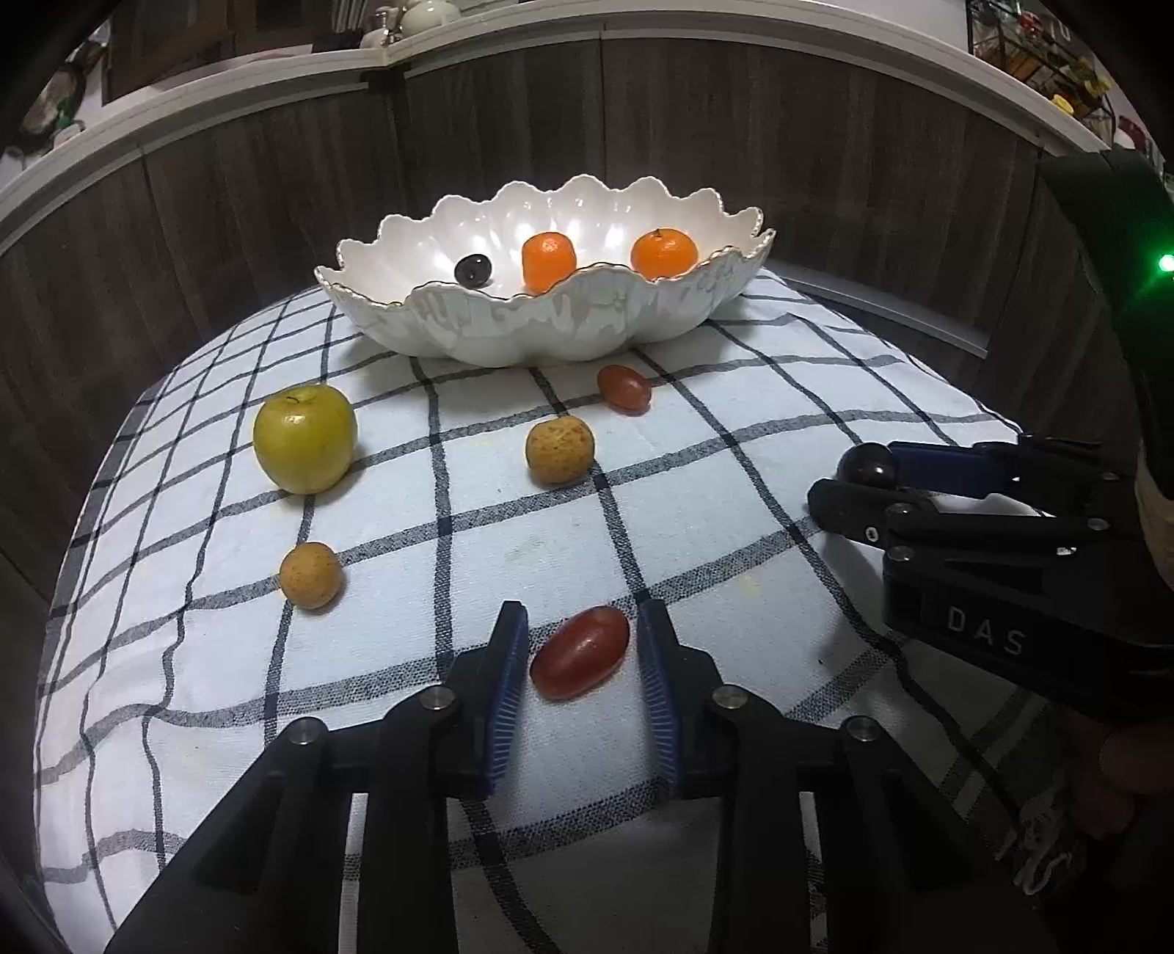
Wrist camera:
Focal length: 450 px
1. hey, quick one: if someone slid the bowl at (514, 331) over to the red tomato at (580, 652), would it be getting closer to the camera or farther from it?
closer
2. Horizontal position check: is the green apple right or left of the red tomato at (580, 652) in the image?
left
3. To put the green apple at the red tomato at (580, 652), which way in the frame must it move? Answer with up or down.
down
